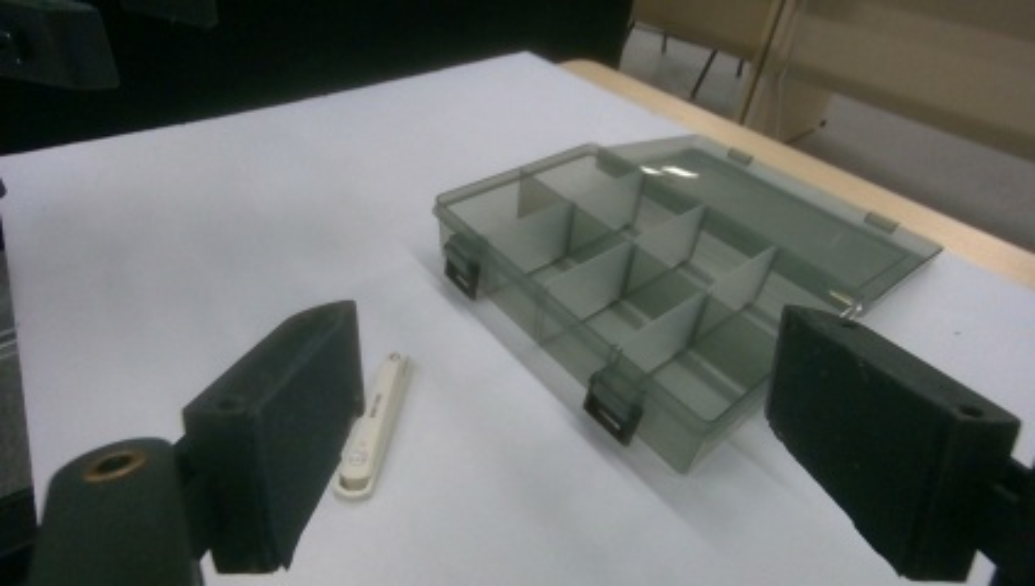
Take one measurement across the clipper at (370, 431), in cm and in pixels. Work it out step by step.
Real size ≈ 6.9 cm
Opposite edges: (348, 497), (398, 354)
Apparent size = √((398 − 348)² + (497 − 354)²) = 151 px
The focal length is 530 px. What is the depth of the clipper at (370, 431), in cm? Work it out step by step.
Distance = focal length × real size / apparent size = 530 × 6.9 / 151 = 24.2 cm
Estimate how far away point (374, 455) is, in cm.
22.0
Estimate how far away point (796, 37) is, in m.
1.522
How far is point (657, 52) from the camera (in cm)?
264.5
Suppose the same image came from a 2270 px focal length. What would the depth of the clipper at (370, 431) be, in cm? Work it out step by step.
Distance = focal length × real size / apparent size = 2270 × 6.9 / 151 = 103.7 cm
